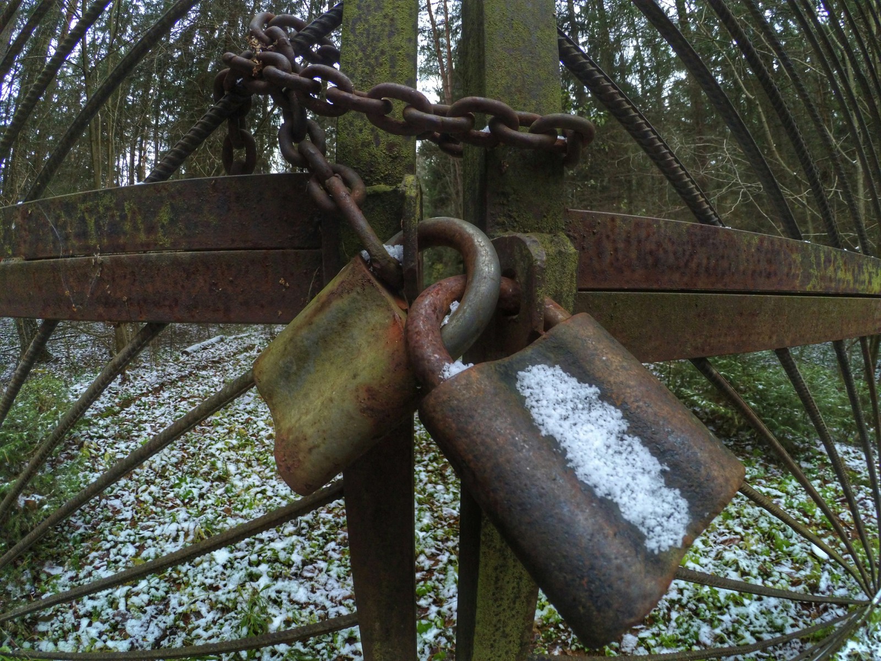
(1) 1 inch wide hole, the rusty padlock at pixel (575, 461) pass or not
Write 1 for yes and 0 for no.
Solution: 0
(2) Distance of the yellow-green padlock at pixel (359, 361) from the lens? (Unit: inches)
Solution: 6.9 inches
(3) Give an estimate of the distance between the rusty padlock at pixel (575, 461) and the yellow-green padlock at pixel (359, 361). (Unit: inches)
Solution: 2.7 inches
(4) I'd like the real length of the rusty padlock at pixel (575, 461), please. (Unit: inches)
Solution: 3.9 inches
